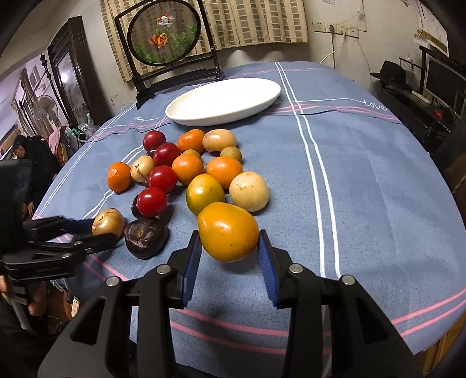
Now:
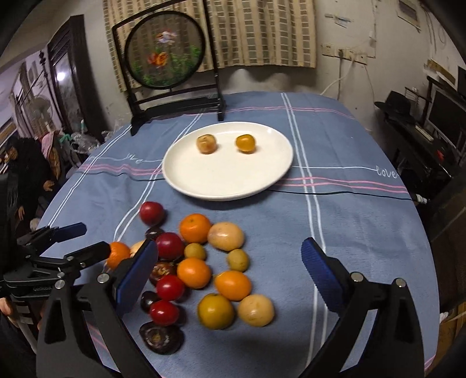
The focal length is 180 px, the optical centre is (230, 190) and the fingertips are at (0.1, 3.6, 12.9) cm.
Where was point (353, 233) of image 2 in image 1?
[344, 138]
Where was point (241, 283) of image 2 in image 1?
[232, 166]
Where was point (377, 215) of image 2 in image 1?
[368, 127]
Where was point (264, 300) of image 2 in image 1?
[255, 174]
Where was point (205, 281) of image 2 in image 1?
[197, 172]
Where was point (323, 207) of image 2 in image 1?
[312, 122]
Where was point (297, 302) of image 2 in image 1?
[295, 187]
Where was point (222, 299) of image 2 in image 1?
[211, 177]
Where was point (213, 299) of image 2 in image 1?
[201, 179]
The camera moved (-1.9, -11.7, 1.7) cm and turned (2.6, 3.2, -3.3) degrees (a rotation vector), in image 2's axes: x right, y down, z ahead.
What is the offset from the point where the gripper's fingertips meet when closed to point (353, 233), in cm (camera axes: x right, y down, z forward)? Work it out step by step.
In image 1: (344, 138)
Lens distortion: too large to triangulate
Estimated depth ≈ 20.7 cm
Right of the camera ≈ 17.4 cm
Down from the camera ≈ 6.2 cm
From the fingertips = (right, down, depth) - fingertips = (17.4, 6.2, 20.7) - (0.1, 3.6, 12.9) = (17.3, 2.6, 7.8) cm
Would the fingertips close on that exact spot? no
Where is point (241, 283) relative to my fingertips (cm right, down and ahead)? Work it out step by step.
In image 1: (232, 166)
Lens distortion: too large to triangulate
Estimated depth ≈ 16.8 cm
Right of the camera ≈ 1.1 cm
Down from the camera ≈ 9.7 cm
From the fingertips = (right, down, depth) - fingertips = (1.1, 9.7, 16.8) - (0.1, 3.6, 12.9) = (1.0, 6.1, 3.9) cm
Would the fingertips close on that exact spot? no
